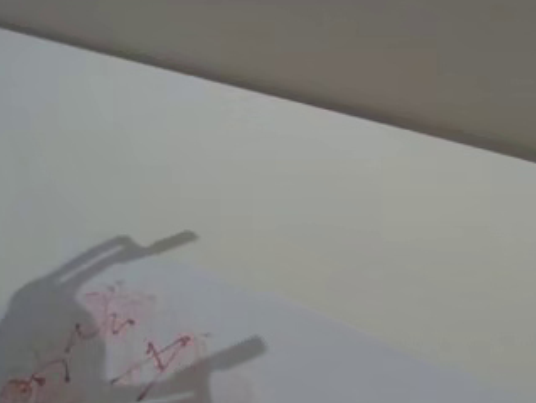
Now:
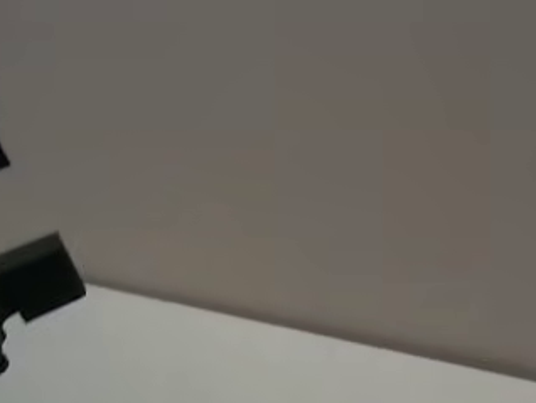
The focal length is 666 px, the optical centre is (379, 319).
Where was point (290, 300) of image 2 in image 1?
[315, 78]
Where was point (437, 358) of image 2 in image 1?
[478, 155]
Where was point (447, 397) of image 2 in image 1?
[486, 191]
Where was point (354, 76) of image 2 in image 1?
out of view
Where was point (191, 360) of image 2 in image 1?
[197, 134]
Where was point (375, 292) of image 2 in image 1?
[414, 67]
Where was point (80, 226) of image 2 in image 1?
out of view
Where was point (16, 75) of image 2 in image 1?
out of view
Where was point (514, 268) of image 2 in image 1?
out of view
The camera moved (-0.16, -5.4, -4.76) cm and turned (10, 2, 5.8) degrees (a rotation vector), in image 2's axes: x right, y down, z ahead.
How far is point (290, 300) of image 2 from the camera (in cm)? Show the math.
Match in image 1: (315, 78)
Lens distortion: small
With the camera's turn undone = (315, 78) rotated by (-10, -2, -5.8) degrees = (277, 210)
Parallax in y = 210 - 300 = -90 px
Pixels from centre = 210 - 319 = -109 px
Depth = (focal length × move down - pixels from centre × move ahead) / parallax = (666 × (-5.4) - (-109) × (-4.76)) / (-90) = (-3596.4 - 518.84) / (-90) = -4115.24 / (-90) = 45.7 cm
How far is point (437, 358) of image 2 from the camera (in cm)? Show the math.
Match in image 1: (478, 155)
Lens distortion: small
With the camera's turn undone = (478, 155) rotated by (-10, -2, -5.8) degrees = (441, 267)
Parallax in y = 267 - 358 = -91 px
Pixels from centre = 267 - 319 = -52 px
Depth = (focal length × move down - pixels from centre × move ahead) / parallax = (666 × (-5.4) - (-52) × (-4.76)) / (-91) = (-3596.4 - 247.52) / (-91) = -3843.92 / (-91) = 42.2 cm
